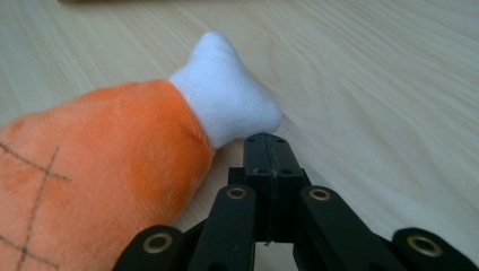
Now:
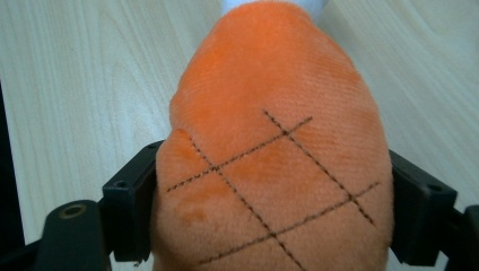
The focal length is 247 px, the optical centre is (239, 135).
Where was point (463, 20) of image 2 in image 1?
[255, 37]
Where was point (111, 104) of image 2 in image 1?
out of view
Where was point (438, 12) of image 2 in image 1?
[237, 35]
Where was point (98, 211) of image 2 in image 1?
on the gripper
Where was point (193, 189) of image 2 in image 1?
out of view
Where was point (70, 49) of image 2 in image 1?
out of view
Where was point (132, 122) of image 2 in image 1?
out of view
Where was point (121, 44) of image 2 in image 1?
out of view
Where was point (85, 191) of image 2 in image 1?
out of view
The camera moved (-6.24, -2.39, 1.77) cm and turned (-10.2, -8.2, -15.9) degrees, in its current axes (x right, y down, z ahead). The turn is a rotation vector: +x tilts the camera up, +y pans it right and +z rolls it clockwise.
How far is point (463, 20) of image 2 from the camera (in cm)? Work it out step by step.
In image 1: (255, 37)
Lens distortion: small
With the camera's turn undone = (255, 37) rotated by (10.2, 8.2, 15.9) degrees = (330, -7)
Shift in x = 330 - 463 = -133 px
Pixels from centre = 330 - 239 = 91 px
Depth = (focal length * move right - pixels from centre * move ahead) / shift = (247 * (-6.24) - 91 * 1.77) / (-133) = (-1541.28 - 161.07) / (-133) = -1702.35 / (-133) = 12.8 cm
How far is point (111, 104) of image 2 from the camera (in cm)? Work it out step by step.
In image 1: out of view, so can't triangulate
Estimated depth ~ 13.3 cm
